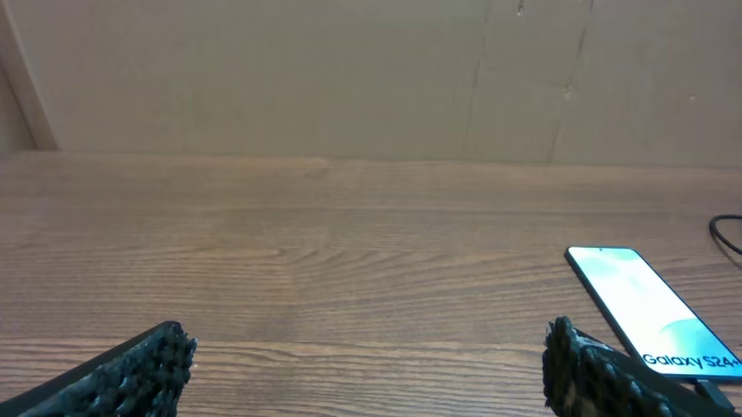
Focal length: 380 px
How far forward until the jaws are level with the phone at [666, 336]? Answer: Roughly 0.16 meters.
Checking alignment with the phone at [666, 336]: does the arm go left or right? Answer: Right, as far as I can tell.
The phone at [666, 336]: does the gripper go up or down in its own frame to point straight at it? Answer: Shift down.
